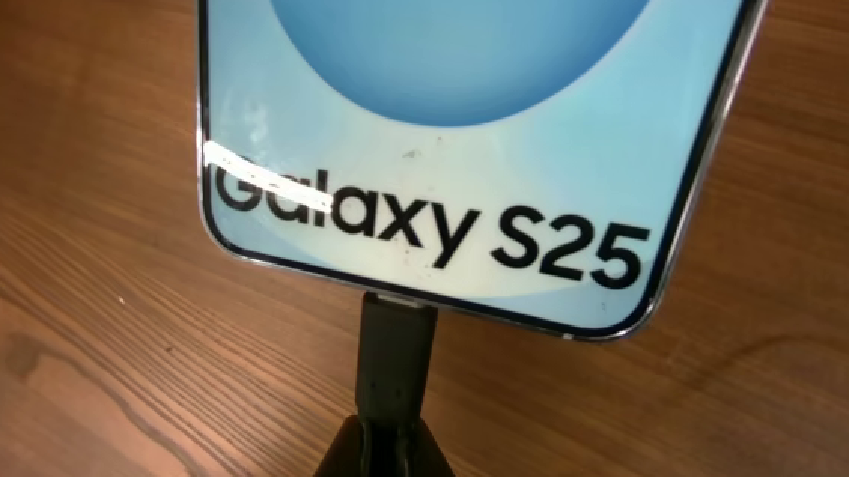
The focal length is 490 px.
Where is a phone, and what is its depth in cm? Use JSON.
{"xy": [458, 134], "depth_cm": 6.3}
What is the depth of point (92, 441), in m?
0.43
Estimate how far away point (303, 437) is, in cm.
37.5
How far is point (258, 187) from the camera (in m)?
0.07
